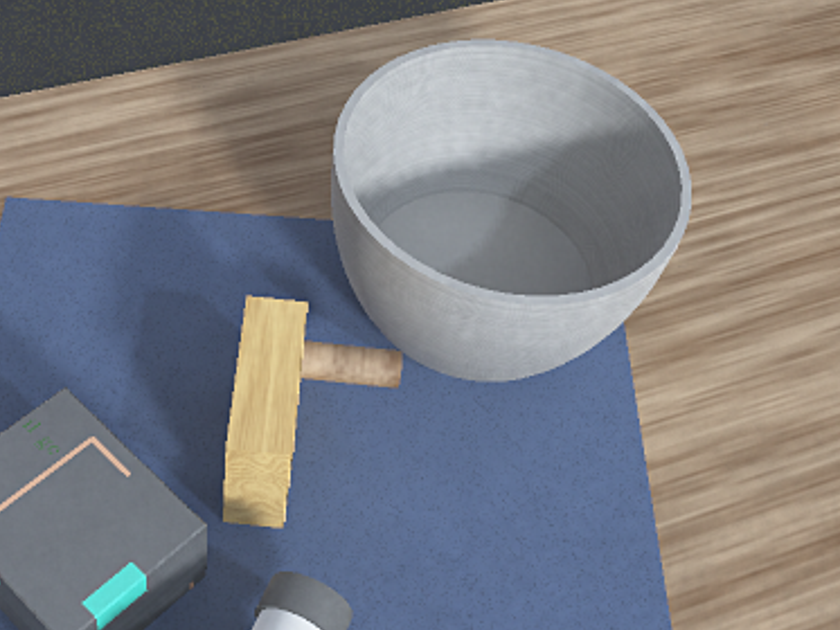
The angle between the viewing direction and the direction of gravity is 37 degrees.
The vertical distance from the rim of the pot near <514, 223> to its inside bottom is 7.4 cm.
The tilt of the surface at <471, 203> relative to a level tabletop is 1 degree.
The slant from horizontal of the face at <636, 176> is 82 degrees.
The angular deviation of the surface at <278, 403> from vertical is 90 degrees.
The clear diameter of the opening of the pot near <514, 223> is 13.2 cm.
